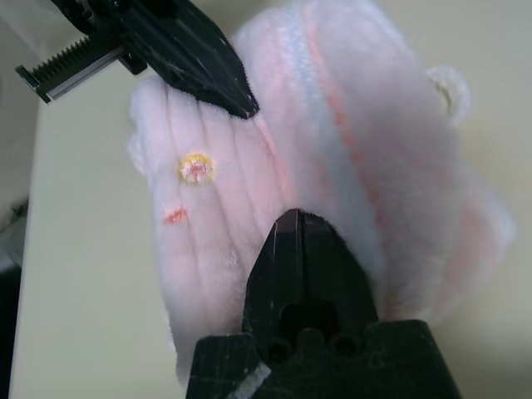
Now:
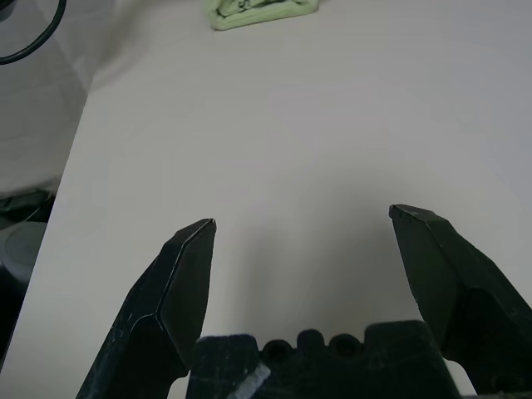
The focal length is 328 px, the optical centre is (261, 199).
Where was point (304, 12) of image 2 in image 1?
out of view
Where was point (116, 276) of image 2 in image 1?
[131, 236]
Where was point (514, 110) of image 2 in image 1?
out of view
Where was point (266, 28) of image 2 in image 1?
out of view
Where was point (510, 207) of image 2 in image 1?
out of view
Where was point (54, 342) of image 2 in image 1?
[79, 319]
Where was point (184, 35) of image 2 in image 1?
out of view
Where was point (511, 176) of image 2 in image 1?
out of view
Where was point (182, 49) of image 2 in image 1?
out of view
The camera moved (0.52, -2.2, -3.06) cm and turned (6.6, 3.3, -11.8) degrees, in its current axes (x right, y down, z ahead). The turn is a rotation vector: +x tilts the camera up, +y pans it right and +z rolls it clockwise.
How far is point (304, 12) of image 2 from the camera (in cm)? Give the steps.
Same point in image 1: out of view, so can't triangulate
Estimated depth ~ 39.1 cm
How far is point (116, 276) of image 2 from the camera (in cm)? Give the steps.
Same point in image 1: (131, 236)
Lens distortion: small
Corrected for the turn = (131, 236) rotated by (-6.6, -3.3, 11.8) degrees = (97, 245)
Parallax in y = 245 - 276 = -31 px
Pixels from centre = 245 - 199 = 46 px
Depth = (focal length * move down - pixels from centre * move ahead) / parallax = (328 * (-2.2) - 46 * (-3.06)) / (-31) = (-721.6 - (-140.76)) / (-31) = -580.84 / (-31) = 18.7 cm
